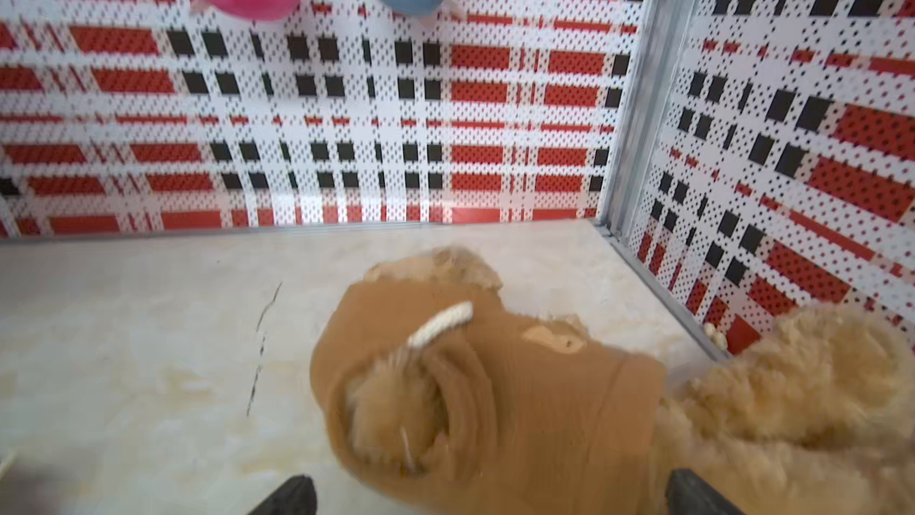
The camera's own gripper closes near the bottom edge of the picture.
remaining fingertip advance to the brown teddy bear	29 mm
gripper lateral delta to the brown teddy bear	right: 11 mm
